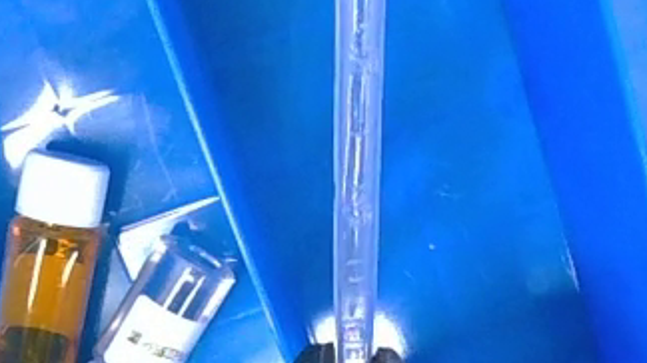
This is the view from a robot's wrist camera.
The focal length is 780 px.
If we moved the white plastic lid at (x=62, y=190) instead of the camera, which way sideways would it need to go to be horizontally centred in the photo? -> Right.
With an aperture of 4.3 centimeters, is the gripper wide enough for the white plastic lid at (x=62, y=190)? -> Yes.
